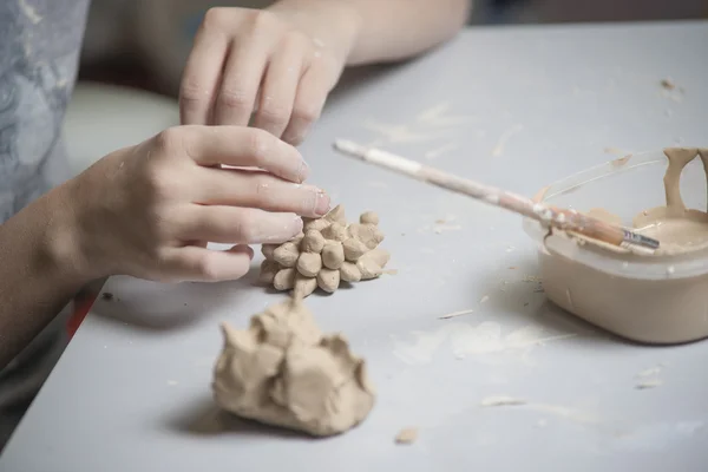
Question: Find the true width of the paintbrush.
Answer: roughly 0.8cm

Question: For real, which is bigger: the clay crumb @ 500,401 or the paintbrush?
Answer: the paintbrush

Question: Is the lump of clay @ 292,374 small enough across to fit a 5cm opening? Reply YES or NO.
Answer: NO

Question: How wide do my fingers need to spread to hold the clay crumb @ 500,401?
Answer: roughly 0.4cm

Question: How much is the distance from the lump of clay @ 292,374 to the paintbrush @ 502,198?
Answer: roughly 14.4cm

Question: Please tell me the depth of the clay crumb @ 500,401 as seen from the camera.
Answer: roughly 56.2cm

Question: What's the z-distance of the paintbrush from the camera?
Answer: roughly 59.3cm

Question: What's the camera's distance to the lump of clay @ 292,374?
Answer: roughly 53.0cm

